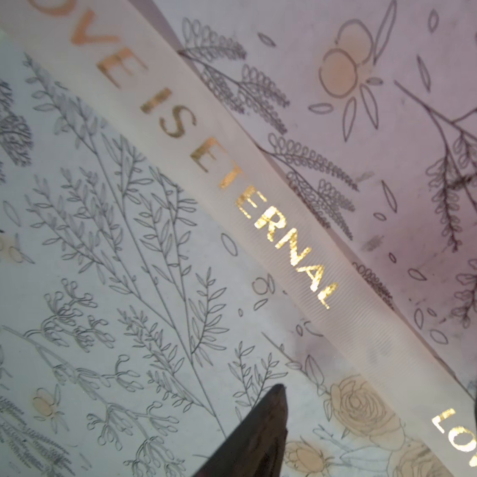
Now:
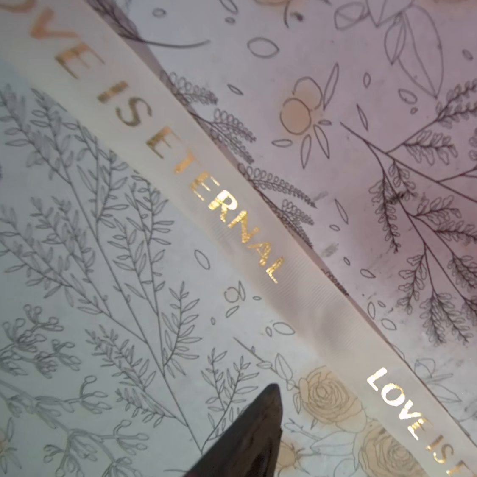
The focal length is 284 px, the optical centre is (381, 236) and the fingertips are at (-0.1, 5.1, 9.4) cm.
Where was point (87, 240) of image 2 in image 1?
[115, 215]
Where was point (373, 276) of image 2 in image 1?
[423, 278]
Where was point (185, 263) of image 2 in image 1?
[212, 248]
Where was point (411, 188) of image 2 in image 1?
out of view
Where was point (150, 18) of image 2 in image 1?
out of view
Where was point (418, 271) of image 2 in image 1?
out of view
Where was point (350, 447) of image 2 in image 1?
[384, 464]
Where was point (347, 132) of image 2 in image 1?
[403, 93]
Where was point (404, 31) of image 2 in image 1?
out of view
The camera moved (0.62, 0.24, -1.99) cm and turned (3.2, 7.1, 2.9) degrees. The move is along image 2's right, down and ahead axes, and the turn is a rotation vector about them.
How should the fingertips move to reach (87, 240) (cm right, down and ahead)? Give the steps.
In image 1: (115, 215)
Lens distortion: small
With the camera's turn undone = (115, 215) rotated by (-3.2, -7.1, -2.9) degrees = (40, 245)
Parallax in x = 40 - 87 = -47 px
Pixels from centre = 40 - 381 = -341 px
Depth = (focal length · move right - pixels from centre · move ahead) / parallax = (284 · 0.62 - (-341) · (-1.99)) / (-47) = (176.08 - 678.59) / (-47) = -502.51 / (-47) = 10.7 cm
Right of the camera = (x - centre x) · depth / focal length = (87 - 381) · 10.7 / 284 = -11.1 cm
Down from the camera = (y - centre y) · depth / focal length = (240 - 236) · 10.7 / 284 = 0.2 cm
Offset = (right, down, depth) - fingertips = (-11.1, 0.2, 10.7) - (-0.1, 5.1, 9.4) = (-11.0, -4.9, 1.3) cm
Would the fingertips close on that exact spot? no
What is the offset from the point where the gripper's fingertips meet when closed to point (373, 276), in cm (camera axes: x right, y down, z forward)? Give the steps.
In image 1: (423, 278)
Lens distortion: small
With the camera's turn undone = (423, 278) rotated by (-3.2, -7.1, -2.9) degrees = (390, 293)
Parallax in x = 390 - 373 = 17 px
Pixels from centre = 390 - 381 = 9 px
Depth = (focal length · move right - pixels from centre · move ahead) / parallax = (284 · 0.62 - 9 · (-1.99)) / 17 = (176.08 - (-17.91)) / 17 = 193.99 / 17 = 11.4 cm
Right of the camera = (x - centre x) · depth / focal length = (373 - 381) · 11.4 / 284 = -0.3 cm
Down from the camera = (y - centre y) · depth / focal length = (276 - 236) · 11.4 / 284 = 1.6 cm
Offset = (right, down, depth) - fingertips = (-0.3, 1.6, 11.4) - (-0.1, 5.1, 9.4) = (-0.2, -3.5, 2.0) cm
Would the fingertips close on that exact spot? no
